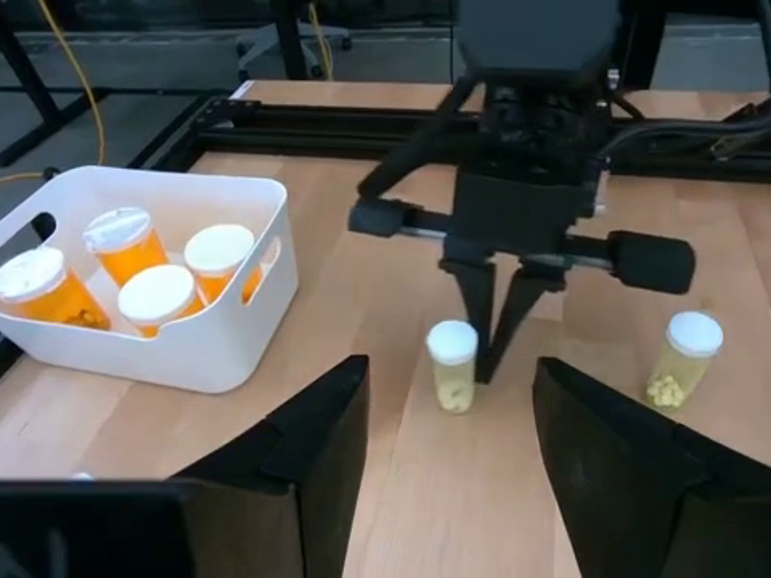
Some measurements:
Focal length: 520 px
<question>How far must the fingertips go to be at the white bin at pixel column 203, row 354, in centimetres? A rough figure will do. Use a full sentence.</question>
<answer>Measured at the fingertips, my distance to the white bin at pixel column 203, row 354 is 24 cm.</answer>
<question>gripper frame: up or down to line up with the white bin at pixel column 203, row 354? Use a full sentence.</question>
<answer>For pointing at the white bin at pixel column 203, row 354, the required vertical shift in the gripper's frame is down.</answer>
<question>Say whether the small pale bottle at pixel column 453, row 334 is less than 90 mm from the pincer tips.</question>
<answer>No.</answer>
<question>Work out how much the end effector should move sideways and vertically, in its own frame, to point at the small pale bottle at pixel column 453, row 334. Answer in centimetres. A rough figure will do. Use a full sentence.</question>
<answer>The in-plane displacement from the gripper axis to the small pale bottle at pixel column 453, row 334 amounts to 1 cm right and 6 cm down.</answer>
